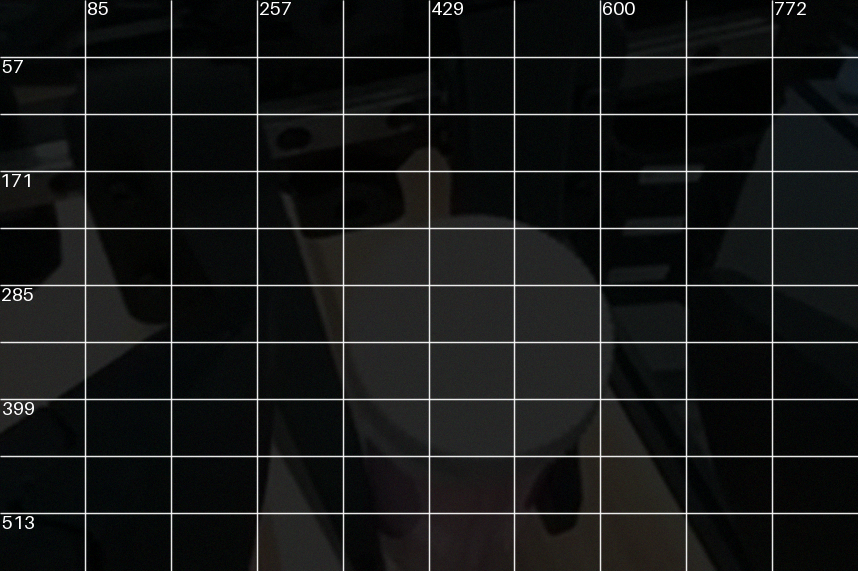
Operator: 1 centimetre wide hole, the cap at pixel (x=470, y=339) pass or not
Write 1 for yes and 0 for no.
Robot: 0
